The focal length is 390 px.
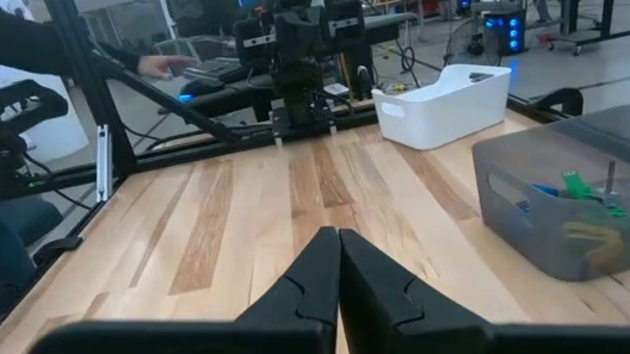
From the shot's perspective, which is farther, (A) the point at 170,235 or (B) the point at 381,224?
(A) the point at 170,235

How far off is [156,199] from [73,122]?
389.3 cm

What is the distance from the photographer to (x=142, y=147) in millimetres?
837

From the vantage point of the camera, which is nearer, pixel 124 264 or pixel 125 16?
pixel 124 264

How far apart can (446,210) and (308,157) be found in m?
0.280

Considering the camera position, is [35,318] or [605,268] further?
[35,318]

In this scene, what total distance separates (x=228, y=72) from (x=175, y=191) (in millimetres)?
558

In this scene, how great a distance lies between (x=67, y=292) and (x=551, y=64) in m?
4.394

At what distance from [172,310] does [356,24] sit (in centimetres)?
47.1

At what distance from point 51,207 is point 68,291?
39.8cm

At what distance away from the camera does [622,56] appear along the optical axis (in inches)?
141.74

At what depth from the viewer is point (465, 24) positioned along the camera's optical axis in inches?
168.65

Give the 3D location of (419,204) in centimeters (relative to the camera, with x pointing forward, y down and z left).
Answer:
(46.9, 3.3, -12.4)

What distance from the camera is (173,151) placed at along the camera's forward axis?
0.804 meters

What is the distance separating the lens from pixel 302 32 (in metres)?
0.513

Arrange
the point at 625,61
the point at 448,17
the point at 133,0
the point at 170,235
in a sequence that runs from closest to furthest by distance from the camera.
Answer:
the point at 170,235 < the point at 625,61 < the point at 133,0 < the point at 448,17

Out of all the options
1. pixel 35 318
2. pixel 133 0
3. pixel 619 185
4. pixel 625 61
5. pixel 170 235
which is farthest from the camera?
pixel 133 0

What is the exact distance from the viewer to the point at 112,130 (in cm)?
72.1

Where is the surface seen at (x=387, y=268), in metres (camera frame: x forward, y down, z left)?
(0.079, 0.019, -0.015)

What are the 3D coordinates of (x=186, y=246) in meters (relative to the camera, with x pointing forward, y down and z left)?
(0.475, 0.086, 0.159)

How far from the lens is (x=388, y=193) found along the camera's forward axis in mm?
503

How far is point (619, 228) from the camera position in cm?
29.6

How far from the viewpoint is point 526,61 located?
4.088m
